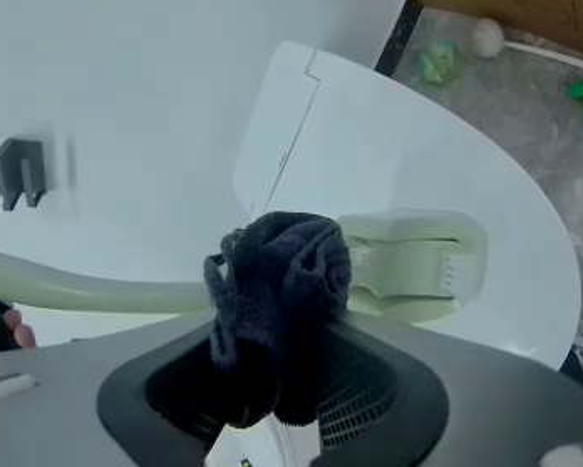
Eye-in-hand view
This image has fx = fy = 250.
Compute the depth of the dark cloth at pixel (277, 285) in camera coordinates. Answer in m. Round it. The estimated depth of the dark cloth at pixel (277, 285) from the camera is 0.10 metres.
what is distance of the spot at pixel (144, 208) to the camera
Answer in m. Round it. Relative to the camera, the spot at pixel (144, 208) sits at a depth of 0.73 metres.
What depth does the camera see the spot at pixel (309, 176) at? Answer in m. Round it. From the viewpoint of this photo, the spot at pixel (309, 176) is 0.43 metres away.
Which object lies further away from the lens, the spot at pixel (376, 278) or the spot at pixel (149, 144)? Seen from the camera, of the spot at pixel (376, 278) and the spot at pixel (149, 144) the further one is the spot at pixel (149, 144).
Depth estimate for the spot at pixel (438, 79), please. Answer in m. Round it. Looking through the camera, the spot at pixel (438, 79) is about 0.60 metres away.
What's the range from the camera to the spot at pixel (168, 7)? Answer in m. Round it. The camera depth at the spot at pixel (168, 7) is 0.36 metres.
